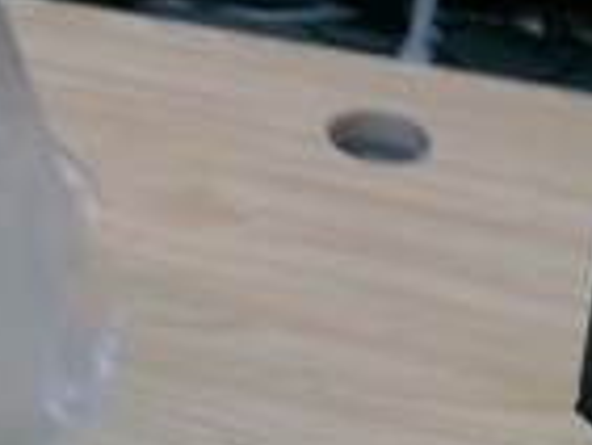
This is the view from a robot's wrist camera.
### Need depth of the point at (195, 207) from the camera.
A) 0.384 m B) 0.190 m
A

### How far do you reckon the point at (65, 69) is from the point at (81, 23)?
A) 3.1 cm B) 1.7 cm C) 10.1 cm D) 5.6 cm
D

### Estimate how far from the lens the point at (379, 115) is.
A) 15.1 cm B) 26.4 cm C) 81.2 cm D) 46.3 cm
D

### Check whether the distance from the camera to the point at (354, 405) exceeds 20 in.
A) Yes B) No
B

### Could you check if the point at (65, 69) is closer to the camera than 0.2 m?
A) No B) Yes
A

